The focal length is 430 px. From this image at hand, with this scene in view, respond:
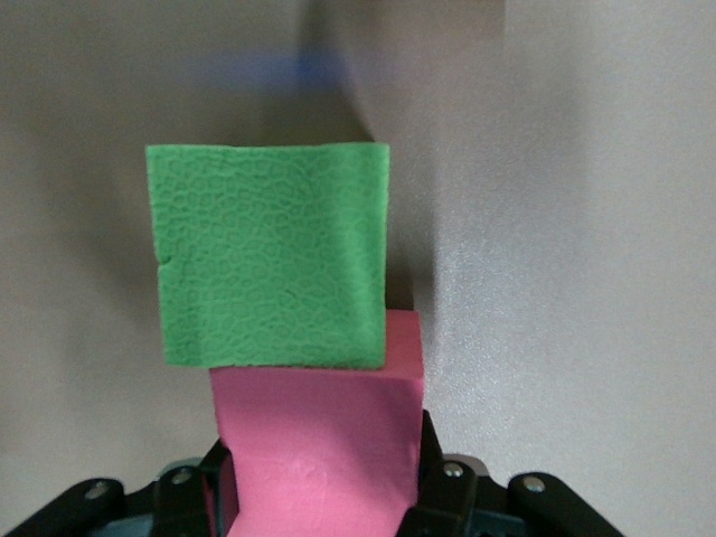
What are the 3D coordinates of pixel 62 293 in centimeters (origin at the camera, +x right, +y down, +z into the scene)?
(-12.2, 1.0, 17.5)

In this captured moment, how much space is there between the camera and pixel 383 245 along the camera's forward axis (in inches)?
4.44

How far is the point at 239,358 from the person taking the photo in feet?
0.380

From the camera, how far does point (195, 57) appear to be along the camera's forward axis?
156mm

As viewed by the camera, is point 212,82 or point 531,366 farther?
point 531,366

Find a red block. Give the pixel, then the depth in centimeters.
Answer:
[319,435], 11.6 centimeters

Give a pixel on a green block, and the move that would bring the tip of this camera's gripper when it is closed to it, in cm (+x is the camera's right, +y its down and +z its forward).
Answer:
[269,269], offset (-1.3, -6.0, -5.1)

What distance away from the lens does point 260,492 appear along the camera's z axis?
12.2 centimetres

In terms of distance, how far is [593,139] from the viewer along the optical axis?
161 millimetres

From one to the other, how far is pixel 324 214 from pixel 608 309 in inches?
5.15

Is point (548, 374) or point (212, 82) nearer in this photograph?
point (212, 82)

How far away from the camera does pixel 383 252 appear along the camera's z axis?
0.113m

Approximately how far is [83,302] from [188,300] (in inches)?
3.61

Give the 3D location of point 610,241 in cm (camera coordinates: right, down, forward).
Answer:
(9.8, -1.1, 16.9)

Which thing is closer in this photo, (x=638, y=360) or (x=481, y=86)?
(x=481, y=86)

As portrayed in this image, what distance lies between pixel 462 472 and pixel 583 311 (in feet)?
0.318

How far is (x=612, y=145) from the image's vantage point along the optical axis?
16.1 centimetres

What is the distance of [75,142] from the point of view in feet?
0.533

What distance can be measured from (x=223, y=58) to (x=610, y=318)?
0.181 m
